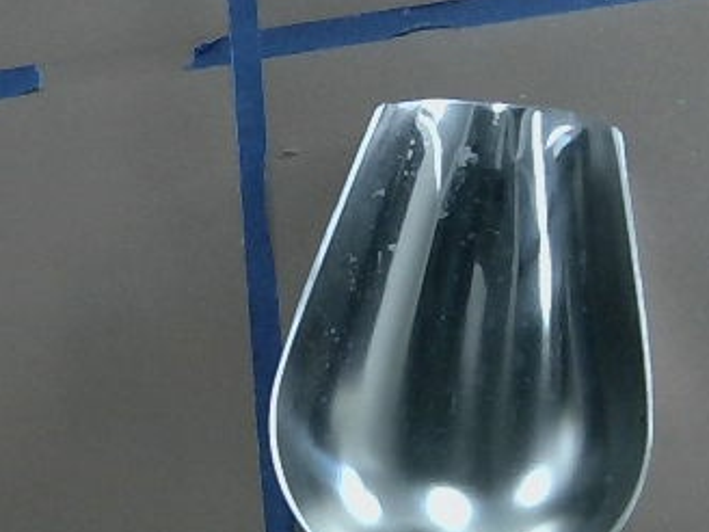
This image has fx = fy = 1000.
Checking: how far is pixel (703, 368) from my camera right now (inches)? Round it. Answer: 12 inches from the camera.
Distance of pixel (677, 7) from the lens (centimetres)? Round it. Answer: 31 centimetres.
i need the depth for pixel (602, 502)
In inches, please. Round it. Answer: Maybe 10 inches.
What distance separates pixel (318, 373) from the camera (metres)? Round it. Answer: Roughly 0.28 metres from the viewpoint.
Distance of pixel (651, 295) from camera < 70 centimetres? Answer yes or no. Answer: Yes.
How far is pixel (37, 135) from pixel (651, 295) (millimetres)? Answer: About 205 millimetres apart.
